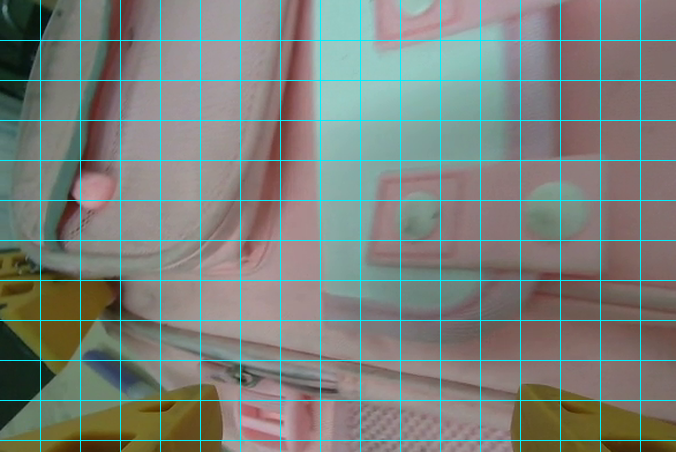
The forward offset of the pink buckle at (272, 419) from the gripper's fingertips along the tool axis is 0.06 m.
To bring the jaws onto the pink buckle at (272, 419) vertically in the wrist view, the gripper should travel 0.07 m down.
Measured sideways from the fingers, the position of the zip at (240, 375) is 0.05 m to the left.
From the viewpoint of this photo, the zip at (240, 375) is 0.18 m away.
